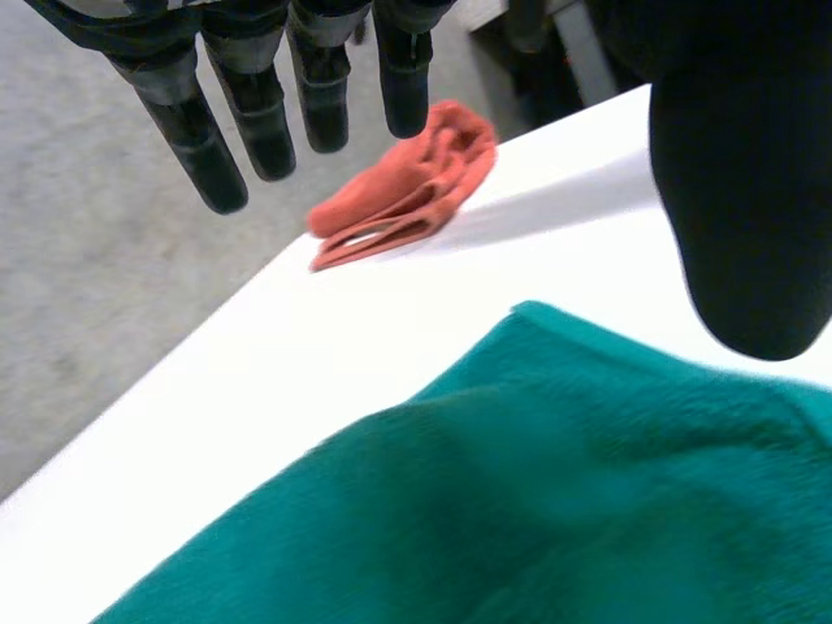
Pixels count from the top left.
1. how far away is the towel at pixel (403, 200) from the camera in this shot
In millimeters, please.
approximately 537 millimeters
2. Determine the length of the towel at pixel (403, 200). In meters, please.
approximately 0.268 meters
